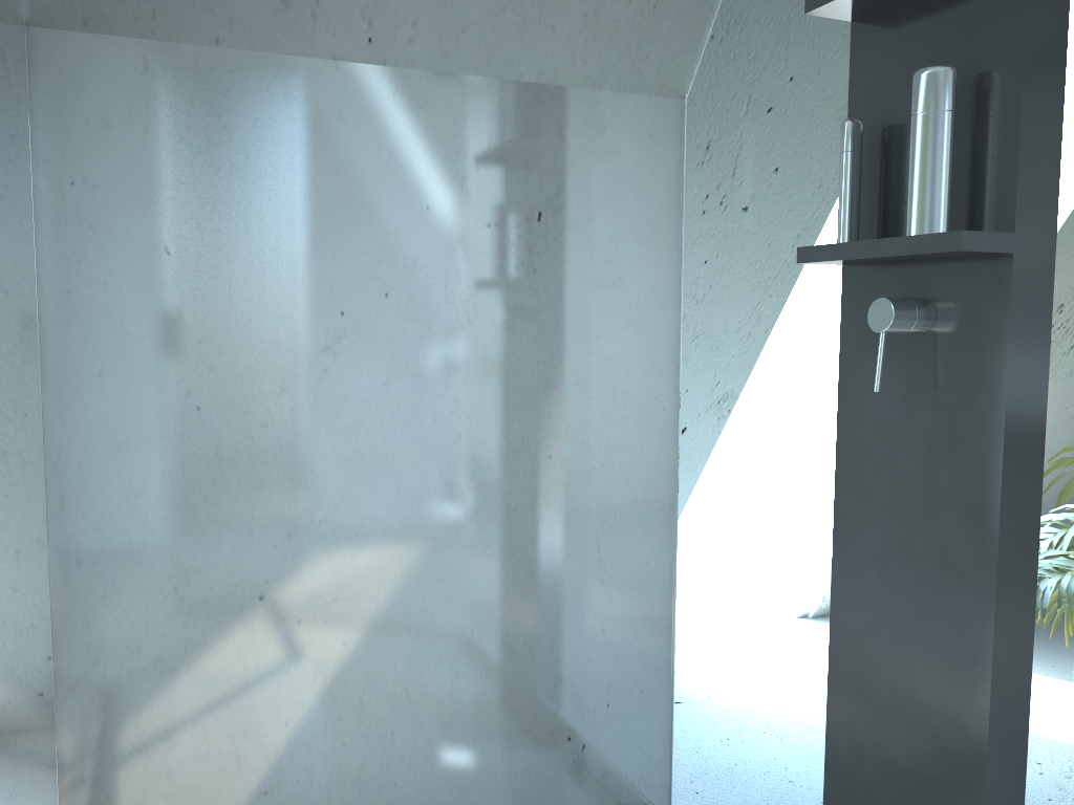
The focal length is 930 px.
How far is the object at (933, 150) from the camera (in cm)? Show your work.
Edge pixels: (934, 66), (926, 234)
True span ~ 17.7 cm
Span in pixels = sqrt((934 - 926)**2 + (234 - 66)**2) = 168 px
Distance from the camera = focal length * true span / span in pixels = 930 * 17.7 / 168 = 98.0 cm
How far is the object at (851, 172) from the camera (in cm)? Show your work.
Edge pixels: (852, 118), (848, 242)
True span ~ 14.5 cm
Span in pixels = sqrt((852 - 848)**2 + (242 - 118)**2) = 124 px
Distance from the camera = focal length * true span / span in pixels = 930 * 14.5 / 124 = 108.8 cm
